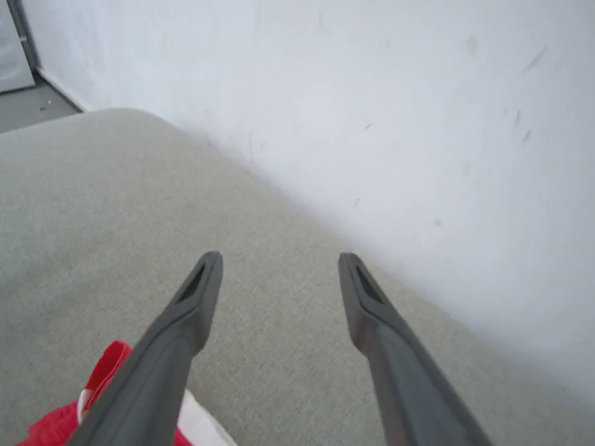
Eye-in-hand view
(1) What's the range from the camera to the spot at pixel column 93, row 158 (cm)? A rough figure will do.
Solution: roughly 48 centimeters
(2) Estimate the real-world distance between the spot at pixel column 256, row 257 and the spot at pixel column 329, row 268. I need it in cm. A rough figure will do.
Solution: roughly 10 centimeters
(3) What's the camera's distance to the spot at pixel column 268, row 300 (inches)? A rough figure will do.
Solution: roughly 13 inches
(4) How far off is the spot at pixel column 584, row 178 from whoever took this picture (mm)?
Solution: roughly 325 millimeters
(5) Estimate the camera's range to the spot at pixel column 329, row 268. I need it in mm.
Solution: roughly 403 millimeters
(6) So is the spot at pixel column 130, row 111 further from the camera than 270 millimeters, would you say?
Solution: yes
